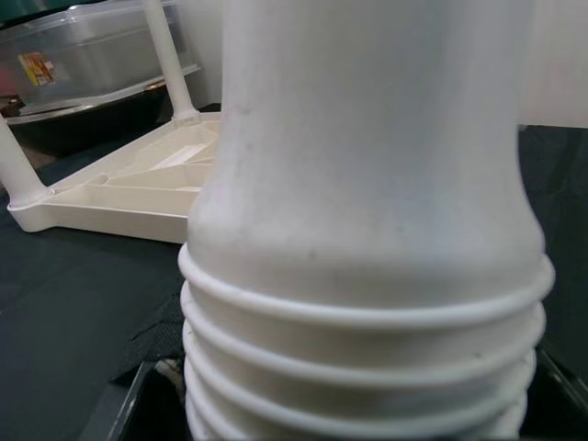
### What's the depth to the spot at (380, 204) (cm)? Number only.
5.1

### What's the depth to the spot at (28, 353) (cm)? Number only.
28.2

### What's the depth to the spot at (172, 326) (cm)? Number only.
7.4

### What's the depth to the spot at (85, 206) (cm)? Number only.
41.1

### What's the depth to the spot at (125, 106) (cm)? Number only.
66.2

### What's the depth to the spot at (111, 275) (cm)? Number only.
35.1

